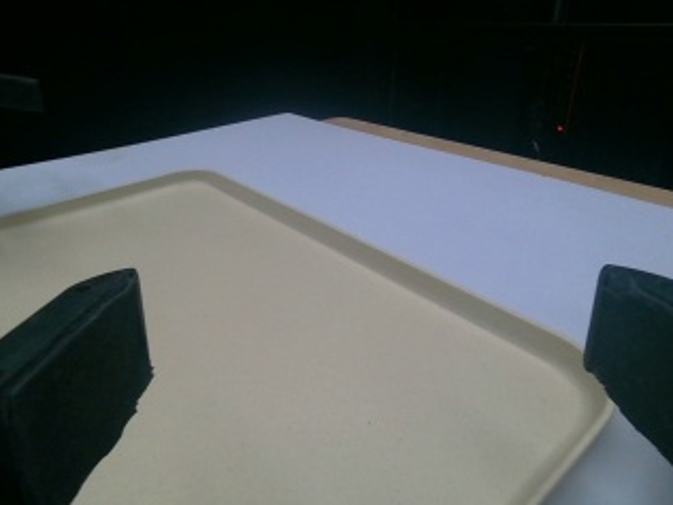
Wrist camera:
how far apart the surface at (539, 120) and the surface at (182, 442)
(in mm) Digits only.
2009
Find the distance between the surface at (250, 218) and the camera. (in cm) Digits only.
35.5
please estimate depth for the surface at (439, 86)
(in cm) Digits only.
160.6
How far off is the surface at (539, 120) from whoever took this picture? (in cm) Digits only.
187.9
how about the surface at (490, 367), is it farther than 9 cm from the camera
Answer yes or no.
Yes.
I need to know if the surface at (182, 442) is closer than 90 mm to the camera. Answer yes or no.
No.
